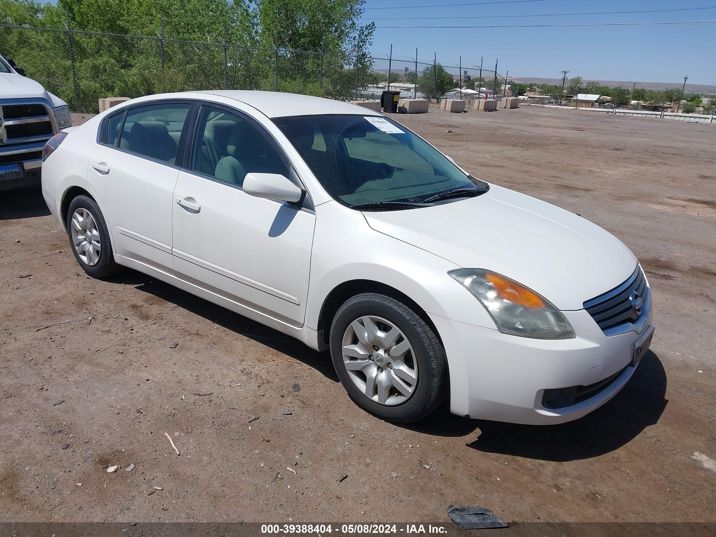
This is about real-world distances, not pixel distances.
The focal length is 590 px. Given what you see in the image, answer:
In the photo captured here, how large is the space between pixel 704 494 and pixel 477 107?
34.7 meters

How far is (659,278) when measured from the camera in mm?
6098

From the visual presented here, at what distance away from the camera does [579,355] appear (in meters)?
2.91

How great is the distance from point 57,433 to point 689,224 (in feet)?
27.8

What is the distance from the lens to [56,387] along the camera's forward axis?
3.62 metres

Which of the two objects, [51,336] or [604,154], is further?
[604,154]

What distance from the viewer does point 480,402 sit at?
301 centimetres

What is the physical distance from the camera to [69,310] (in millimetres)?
4660

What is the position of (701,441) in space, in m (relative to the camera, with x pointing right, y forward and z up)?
(1.95, 3.38, -0.99)

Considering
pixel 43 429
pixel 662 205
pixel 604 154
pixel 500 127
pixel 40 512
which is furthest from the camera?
pixel 500 127

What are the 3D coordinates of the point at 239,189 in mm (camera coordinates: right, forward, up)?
(-783, 3916, 523)

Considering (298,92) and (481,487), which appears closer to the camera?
(481,487)

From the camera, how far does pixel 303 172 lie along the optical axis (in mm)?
3682

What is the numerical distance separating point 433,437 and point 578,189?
28.4 ft

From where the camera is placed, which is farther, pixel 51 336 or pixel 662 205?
pixel 662 205

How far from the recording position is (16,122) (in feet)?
23.5

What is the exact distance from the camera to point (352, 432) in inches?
130

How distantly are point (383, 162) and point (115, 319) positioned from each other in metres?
2.37

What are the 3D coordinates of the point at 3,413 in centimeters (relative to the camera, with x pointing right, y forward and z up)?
(-198, 332, -81)

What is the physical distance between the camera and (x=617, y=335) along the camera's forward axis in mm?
3104

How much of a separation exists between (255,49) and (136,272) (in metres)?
18.1

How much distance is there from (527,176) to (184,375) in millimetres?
9697

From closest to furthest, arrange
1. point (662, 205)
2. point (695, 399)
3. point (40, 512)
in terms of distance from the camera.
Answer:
point (40, 512) → point (695, 399) → point (662, 205)
